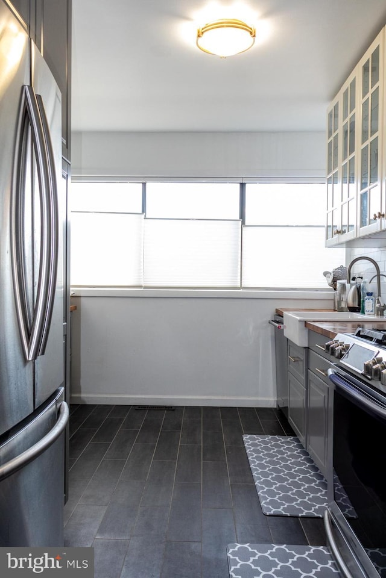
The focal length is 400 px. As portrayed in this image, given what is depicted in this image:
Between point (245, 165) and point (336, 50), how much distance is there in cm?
145

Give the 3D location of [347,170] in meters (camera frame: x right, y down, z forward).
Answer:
(1.04, -0.80, 2.71)

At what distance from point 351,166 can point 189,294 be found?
1.83 m

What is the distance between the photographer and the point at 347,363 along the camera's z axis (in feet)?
5.39

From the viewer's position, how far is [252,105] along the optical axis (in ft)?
10.6

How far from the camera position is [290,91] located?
3018mm

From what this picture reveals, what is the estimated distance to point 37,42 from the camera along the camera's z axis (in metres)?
1.39

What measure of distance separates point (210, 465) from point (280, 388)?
1167mm

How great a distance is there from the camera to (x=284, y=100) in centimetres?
316

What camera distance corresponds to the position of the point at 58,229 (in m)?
1.32

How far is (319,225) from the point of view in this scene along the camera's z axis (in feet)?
12.7

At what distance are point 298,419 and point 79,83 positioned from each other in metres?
2.86

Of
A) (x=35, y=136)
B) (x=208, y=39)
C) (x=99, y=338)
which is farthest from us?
(x=99, y=338)

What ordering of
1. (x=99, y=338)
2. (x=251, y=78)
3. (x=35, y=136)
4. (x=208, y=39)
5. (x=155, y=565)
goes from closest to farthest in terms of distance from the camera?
(x=35, y=136), (x=155, y=565), (x=208, y=39), (x=251, y=78), (x=99, y=338)

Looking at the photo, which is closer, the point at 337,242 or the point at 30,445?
the point at 30,445

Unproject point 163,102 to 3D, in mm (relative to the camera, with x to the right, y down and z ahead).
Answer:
(-240, -1500, 3234)

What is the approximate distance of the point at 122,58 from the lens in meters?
2.61

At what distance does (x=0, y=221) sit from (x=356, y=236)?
219 cm

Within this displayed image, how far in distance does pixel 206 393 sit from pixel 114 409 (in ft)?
2.84

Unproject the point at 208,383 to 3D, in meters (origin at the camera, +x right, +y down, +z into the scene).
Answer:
(0.15, 0.91, 3.84)

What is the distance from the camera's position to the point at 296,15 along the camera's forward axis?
84.7 inches

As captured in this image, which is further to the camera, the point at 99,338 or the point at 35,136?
the point at 99,338
